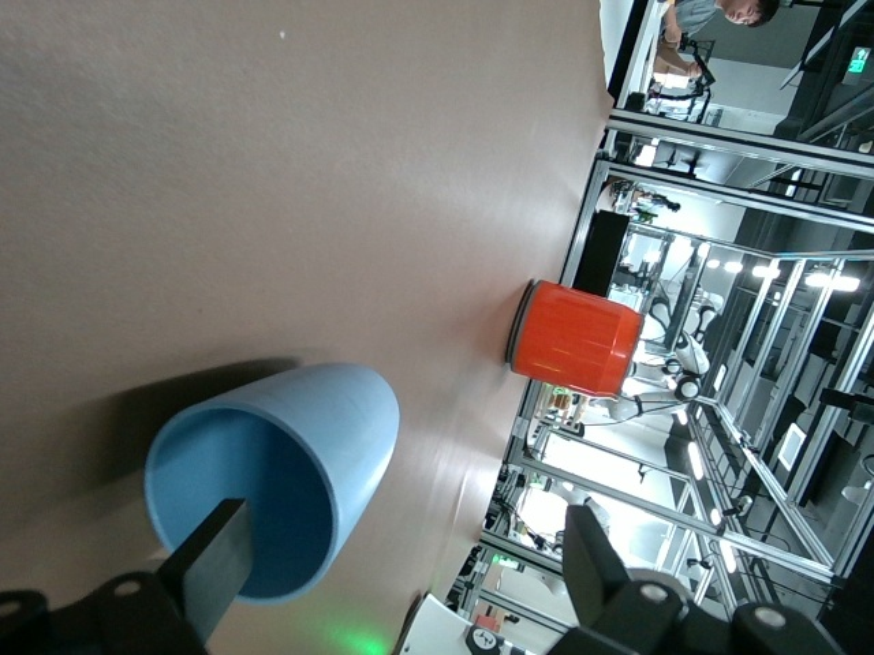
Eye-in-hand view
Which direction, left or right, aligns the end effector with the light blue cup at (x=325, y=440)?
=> Left.
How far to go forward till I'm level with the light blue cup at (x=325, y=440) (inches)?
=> 1.2 in.
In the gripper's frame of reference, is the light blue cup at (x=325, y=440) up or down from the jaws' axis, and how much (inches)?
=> Up: 0.8 in.
